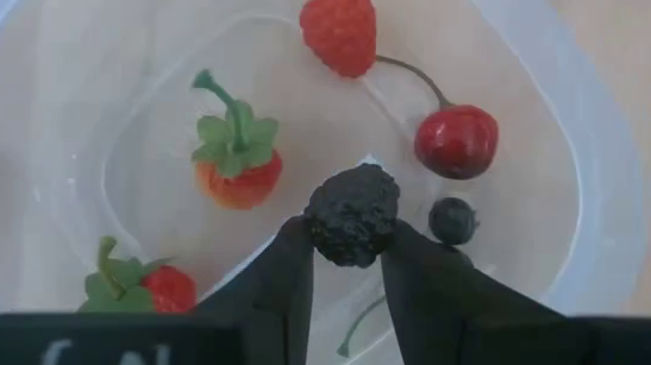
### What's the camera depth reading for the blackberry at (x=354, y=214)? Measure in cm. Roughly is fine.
~10 centimetres

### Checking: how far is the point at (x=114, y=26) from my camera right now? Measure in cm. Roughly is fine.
~14 centimetres

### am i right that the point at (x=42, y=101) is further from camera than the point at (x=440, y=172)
yes

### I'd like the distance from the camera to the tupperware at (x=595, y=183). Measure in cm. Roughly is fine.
~14 centimetres

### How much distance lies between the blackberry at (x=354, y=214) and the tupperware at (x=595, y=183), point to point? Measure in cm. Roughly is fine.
~10 centimetres

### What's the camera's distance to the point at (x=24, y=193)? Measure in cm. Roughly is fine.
~15 centimetres

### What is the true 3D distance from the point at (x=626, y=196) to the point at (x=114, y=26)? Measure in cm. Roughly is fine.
~20 centimetres

